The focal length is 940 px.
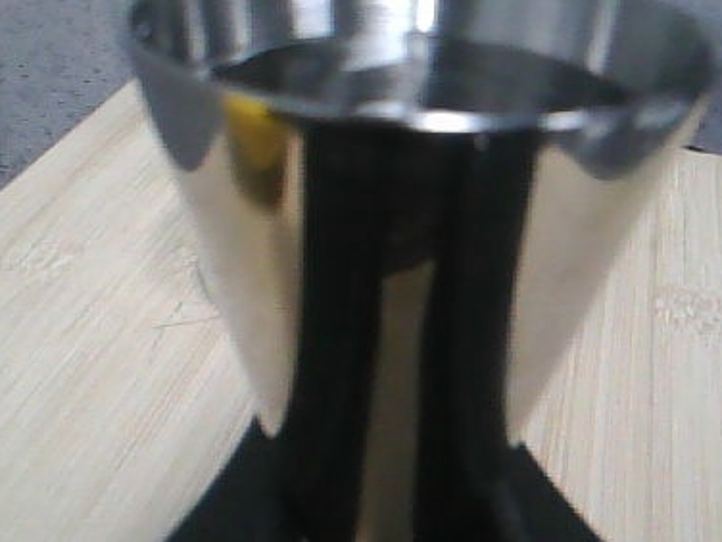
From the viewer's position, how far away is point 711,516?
18.4cm

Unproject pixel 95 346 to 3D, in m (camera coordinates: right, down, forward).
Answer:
(-0.060, 0.017, 0.216)

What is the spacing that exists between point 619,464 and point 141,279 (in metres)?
0.121

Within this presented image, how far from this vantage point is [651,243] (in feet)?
0.844

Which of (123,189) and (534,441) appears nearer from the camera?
(534,441)

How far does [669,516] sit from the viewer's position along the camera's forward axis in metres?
0.184

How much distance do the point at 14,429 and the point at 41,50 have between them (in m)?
0.232

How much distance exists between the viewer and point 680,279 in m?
0.244

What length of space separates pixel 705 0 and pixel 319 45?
17.14 inches

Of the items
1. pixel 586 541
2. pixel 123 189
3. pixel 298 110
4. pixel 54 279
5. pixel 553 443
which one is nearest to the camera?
pixel 298 110

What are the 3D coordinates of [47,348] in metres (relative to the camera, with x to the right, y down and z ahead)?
(-0.070, 0.017, 0.215)

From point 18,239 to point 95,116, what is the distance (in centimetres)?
6.9

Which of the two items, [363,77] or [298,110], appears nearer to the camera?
[298,110]

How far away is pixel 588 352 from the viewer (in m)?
0.220

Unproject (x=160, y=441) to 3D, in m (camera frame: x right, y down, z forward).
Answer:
(-0.040, 0.034, 0.195)

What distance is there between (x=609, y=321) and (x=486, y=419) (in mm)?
162

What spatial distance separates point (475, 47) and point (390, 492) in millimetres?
42

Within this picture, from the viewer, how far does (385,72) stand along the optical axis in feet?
0.290

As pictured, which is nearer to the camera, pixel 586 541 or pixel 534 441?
pixel 586 541

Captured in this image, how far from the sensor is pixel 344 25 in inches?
3.50

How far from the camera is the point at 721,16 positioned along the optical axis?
1.482 ft

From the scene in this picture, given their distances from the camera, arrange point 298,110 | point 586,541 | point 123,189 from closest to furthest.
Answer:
point 298,110 → point 586,541 → point 123,189

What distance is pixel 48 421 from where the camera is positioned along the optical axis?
198 mm
